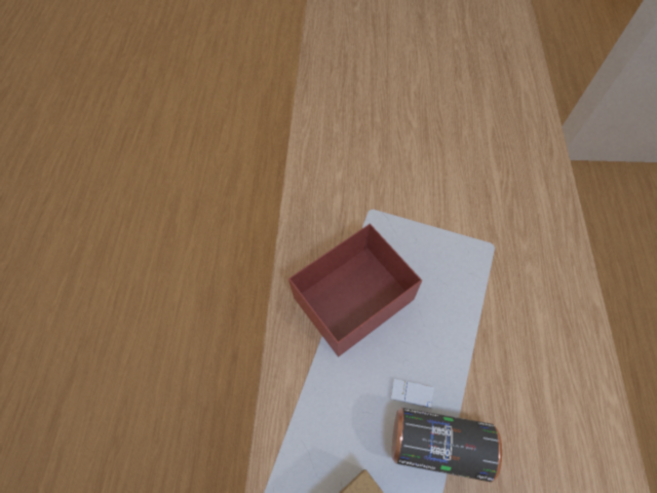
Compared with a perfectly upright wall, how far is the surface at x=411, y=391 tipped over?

Approx. 90°

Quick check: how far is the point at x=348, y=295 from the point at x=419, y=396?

Approx. 6.9 in

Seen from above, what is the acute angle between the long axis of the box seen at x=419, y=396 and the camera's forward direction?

Approx. 74°

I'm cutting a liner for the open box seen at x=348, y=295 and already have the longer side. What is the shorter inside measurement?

Approx. 4.3 in

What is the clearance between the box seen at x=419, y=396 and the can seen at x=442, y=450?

Approx. 0.7 in

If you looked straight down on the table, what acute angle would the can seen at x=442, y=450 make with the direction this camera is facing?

Approx. 77°

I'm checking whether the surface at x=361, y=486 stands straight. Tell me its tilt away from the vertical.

Approx. 90°

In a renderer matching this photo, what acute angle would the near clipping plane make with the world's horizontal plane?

Approx. 27°

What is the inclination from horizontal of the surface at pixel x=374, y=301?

Approx. 0°

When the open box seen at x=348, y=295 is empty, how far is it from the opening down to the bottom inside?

Approx. 3.0 in

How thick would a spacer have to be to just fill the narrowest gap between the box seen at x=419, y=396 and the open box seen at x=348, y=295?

Approx. 2.8 in

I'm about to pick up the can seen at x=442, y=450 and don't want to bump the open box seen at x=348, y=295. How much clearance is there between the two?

Approx. 4.1 in

